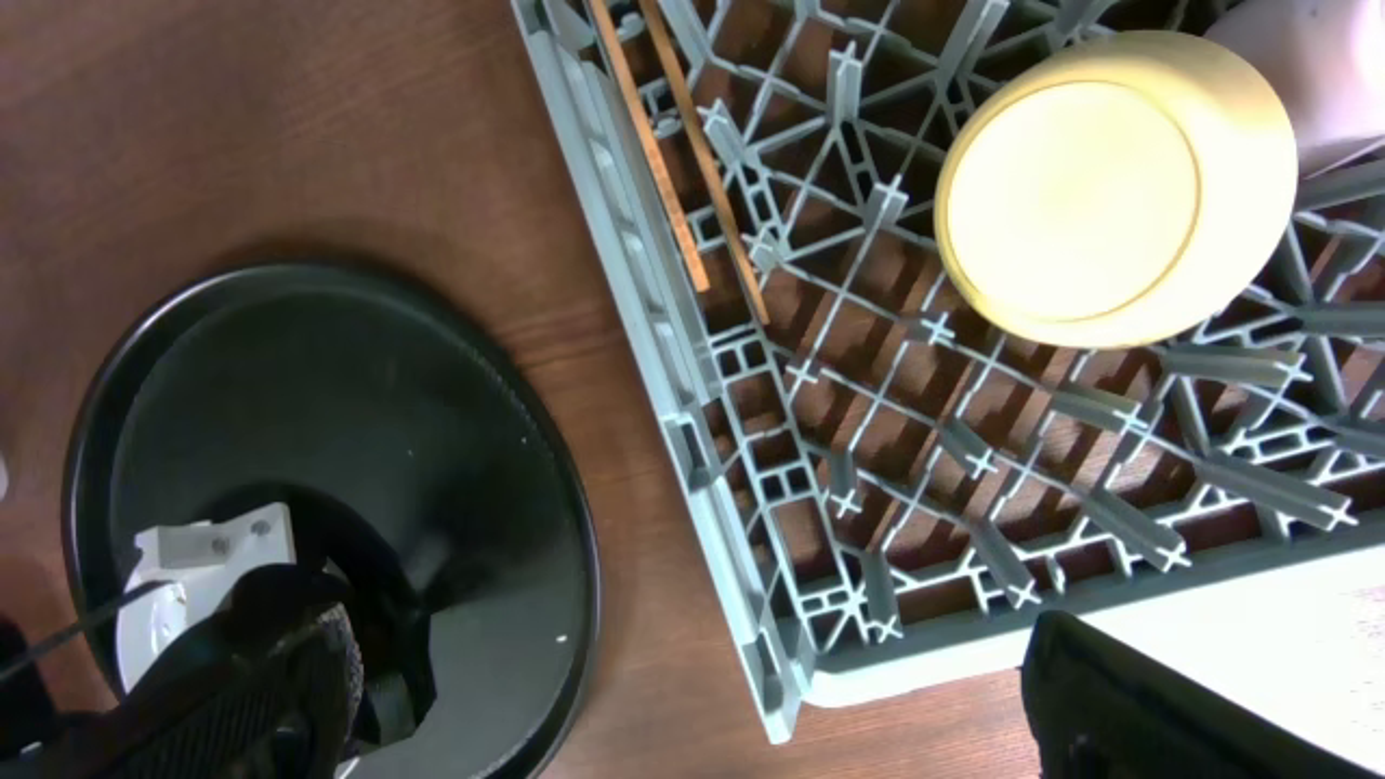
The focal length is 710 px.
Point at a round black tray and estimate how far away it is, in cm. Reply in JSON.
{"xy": [306, 388], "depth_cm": 42.2}
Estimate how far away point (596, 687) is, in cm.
40.9
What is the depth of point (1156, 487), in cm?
33.3
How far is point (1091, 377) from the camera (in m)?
0.334
